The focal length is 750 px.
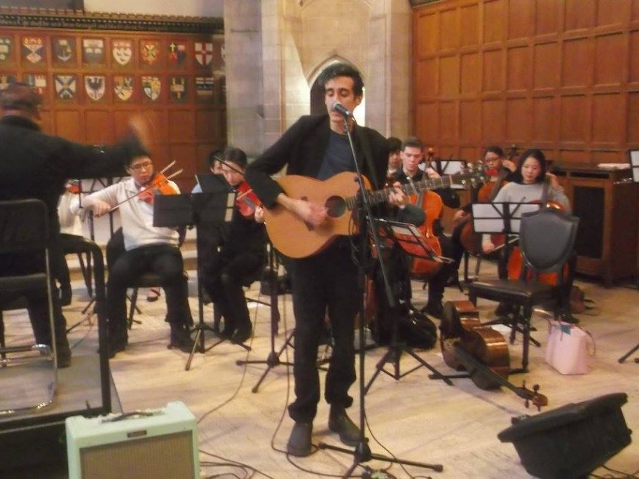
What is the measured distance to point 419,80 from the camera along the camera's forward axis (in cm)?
1005

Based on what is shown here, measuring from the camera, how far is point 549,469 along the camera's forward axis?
3.12 meters

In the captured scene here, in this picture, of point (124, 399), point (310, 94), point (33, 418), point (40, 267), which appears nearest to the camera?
point (33, 418)

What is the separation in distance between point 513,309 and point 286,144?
2.89 metres

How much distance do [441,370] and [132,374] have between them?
6.59ft

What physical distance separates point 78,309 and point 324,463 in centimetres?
380

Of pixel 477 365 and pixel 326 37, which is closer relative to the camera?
pixel 477 365

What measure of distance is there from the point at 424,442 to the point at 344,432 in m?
0.42

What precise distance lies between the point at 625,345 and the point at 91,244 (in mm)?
3797

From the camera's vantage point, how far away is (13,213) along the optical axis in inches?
124

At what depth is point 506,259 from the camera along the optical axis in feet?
18.8

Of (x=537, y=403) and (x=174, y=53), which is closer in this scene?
(x=537, y=403)

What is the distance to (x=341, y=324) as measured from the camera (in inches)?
137

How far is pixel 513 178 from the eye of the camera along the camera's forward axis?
6.79 meters

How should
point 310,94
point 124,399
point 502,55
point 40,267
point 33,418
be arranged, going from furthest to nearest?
point 310,94, point 502,55, point 124,399, point 40,267, point 33,418

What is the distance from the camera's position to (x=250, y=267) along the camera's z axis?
5.54 m

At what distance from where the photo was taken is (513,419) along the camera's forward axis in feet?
11.5

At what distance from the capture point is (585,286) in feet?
24.1

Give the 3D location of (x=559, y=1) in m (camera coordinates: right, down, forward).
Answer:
(2.55, -2.53, 8.02)

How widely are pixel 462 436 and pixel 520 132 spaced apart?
5587mm

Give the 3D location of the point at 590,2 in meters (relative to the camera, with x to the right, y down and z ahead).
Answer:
(2.76, -2.41, 7.69)

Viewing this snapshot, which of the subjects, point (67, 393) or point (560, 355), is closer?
point (67, 393)

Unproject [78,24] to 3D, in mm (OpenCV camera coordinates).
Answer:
(-3572, -3188, 11110)
